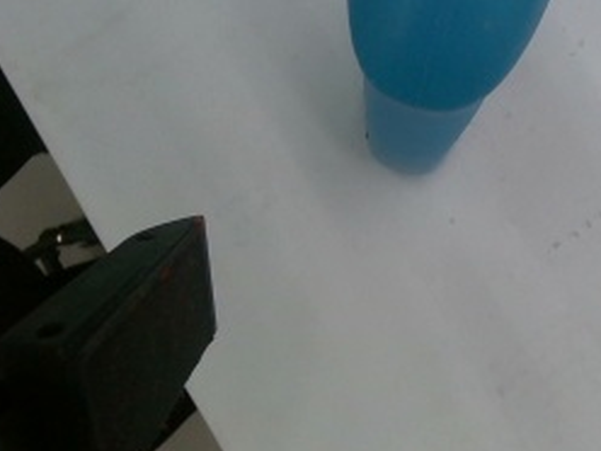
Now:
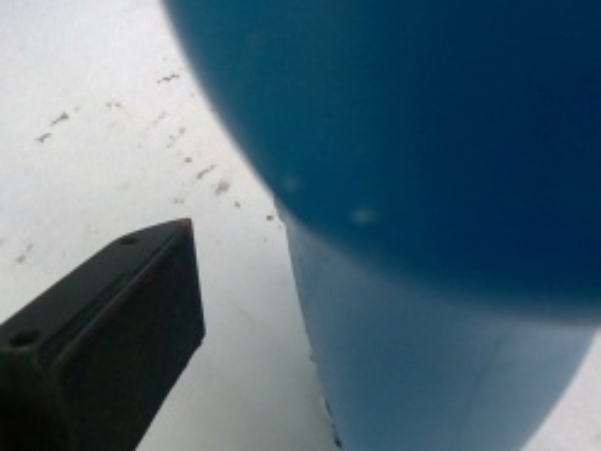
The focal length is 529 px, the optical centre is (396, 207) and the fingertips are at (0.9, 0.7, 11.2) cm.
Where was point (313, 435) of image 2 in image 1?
[354, 129]
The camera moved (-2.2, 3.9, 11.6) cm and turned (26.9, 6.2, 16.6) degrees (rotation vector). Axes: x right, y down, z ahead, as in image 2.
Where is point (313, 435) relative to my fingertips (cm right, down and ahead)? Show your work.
In image 1: (354, 129)
Lens distortion: small, but the point shifts too little to triangulate reliably
Depth: about 15.0 cm
Right of the camera = (x - centre x) * depth / focal length = (313 - 396) * 15.0 / 529 = -2.4 cm
Down from the camera = (y - centre y) * depth / focal length = (435 - 207) * 15.0 / 529 = 6.5 cm
Offset = (right, down, depth) - fingertips = (-2.4, 6.5, 15.0) - (0.9, 0.7, 11.2) = (-3.3, 5.8, 3.8) cm
Would the fingertips close on that exact spot? no
